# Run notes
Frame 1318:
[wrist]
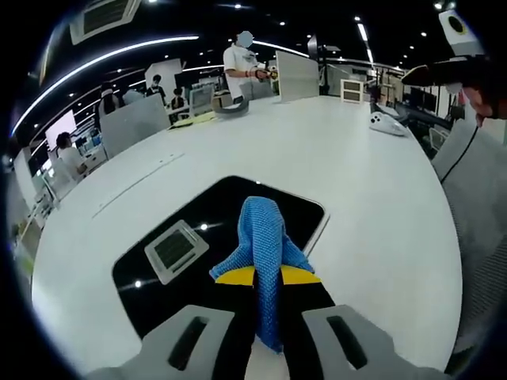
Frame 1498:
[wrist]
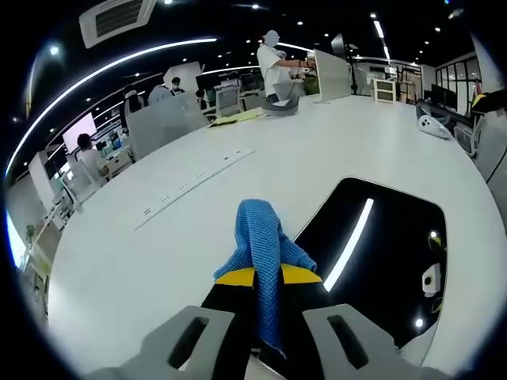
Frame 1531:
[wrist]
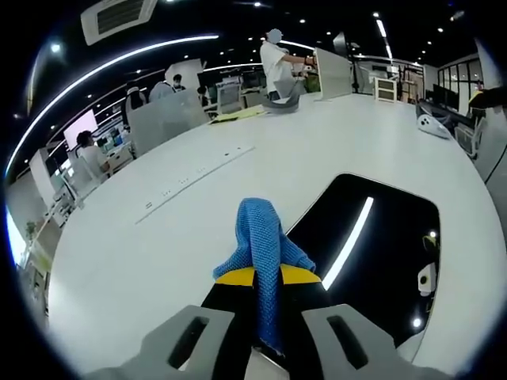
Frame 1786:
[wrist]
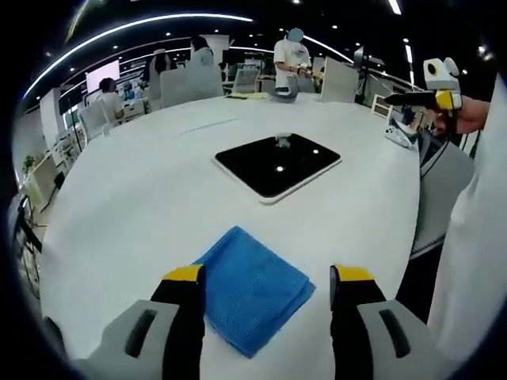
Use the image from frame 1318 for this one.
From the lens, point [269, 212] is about 13.5 cm away.
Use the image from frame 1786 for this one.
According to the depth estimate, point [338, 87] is 110.0 cm from the camera.
